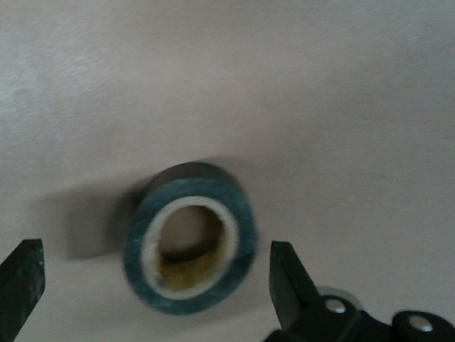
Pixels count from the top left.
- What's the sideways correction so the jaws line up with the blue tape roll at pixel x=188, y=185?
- right 0.5 in
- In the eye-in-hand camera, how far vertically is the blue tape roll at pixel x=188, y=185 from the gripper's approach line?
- up 1.7 in
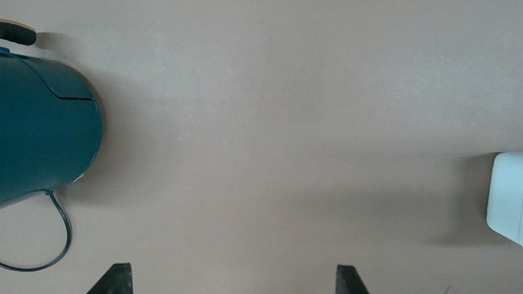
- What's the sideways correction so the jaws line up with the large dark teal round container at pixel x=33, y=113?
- left 11.0 in
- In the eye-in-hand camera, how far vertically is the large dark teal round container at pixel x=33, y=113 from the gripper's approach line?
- up 3.7 in
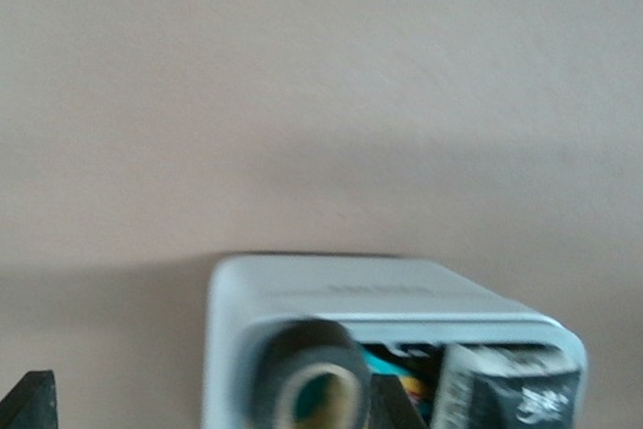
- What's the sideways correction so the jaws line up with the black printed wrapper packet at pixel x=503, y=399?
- right 4.2 in
